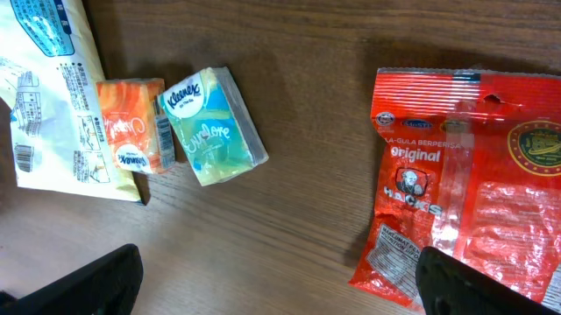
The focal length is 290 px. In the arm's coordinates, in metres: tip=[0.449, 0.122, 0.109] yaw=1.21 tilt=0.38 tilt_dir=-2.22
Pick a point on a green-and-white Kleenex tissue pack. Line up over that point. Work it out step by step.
Green-and-white Kleenex tissue pack: pixel (203, 105)
Spot straight below the gripper: (339, 157)
Offset right in the picture ≈ -0.086 m
Offset up in the picture ≈ 0.036 m
Picture right, in the arm's axes = (cos(yaw), sin(yaw)) = (cos(1.21), sin(1.21)) = (0.353, 0.936)
Picture up, in the arm's axes = (-sin(yaw), cos(yaw)) = (-0.936, 0.353)
Move = offset right * picture right + offset up * picture up = -0.086 * (0.353, 0.936) + 0.036 * (-0.936, 0.353) = (-0.064, -0.068) m
Goal = tip + move = (0.449, 0.122) + (-0.064, -0.068) = (0.385, 0.054) m
Distance to move = sqrt((-0.064)^2 + (-0.068)^2) = 0.093 m
Lined up before the move (within 0.02 m)? 0.093 >= 0.02, so no
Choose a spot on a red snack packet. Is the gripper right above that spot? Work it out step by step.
Red snack packet: pixel (466, 122)
Spot straight below the gripper: (339, 157)
Offset right in the picture ≈ 0.067 m
Offset up in the picture ≈ 0.035 m
Picture right, in the arm's axes = (cos(yaw), sin(yaw)) = (cos(1.21), sin(1.21)) = (0.353, 0.936)
Picture up, in the arm's axes = (-sin(yaw), cos(yaw)) = (-0.936, 0.353)
Move = offset right * picture right + offset up * picture up = 0.067 * (0.353, 0.936) + 0.035 * (-0.936, 0.353) = (-0.009, 0.075) m
Goal = tip + move = (0.449, 0.122) + (-0.009, 0.075) = (0.440, 0.197) m
Distance to move = sqrt((-0.009)^2 + 0.075^2) = 0.076 m
Lined up (within 0.02 m)? 0.076 >= 0.02, so no
